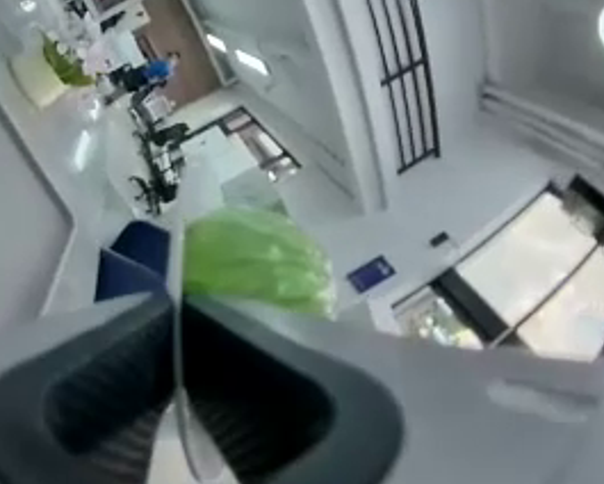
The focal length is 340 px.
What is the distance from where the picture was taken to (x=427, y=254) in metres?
4.041

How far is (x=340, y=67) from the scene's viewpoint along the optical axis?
123.16 inches

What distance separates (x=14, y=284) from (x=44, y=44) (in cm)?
46.1

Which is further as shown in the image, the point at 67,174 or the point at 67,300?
the point at 67,174

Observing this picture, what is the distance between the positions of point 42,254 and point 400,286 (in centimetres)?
378.5

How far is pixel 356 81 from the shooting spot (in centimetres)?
329.3

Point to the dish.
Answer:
(174, 336)

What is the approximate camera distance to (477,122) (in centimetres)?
495.2

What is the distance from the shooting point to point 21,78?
0.446 metres

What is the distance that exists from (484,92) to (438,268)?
257.0 centimetres

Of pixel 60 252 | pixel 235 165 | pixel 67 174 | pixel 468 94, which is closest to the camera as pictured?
pixel 60 252

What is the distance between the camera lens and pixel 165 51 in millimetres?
4470

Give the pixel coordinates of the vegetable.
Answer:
(260, 261)

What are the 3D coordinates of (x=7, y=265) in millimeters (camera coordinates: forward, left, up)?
(306, 321, -52)

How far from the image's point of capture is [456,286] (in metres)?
4.099

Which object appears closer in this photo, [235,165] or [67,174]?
[67,174]

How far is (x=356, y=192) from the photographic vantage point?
4446 millimetres

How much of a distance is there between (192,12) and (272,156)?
2.627 metres

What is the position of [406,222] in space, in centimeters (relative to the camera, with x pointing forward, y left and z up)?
(435.3, -123.5, 19.6)
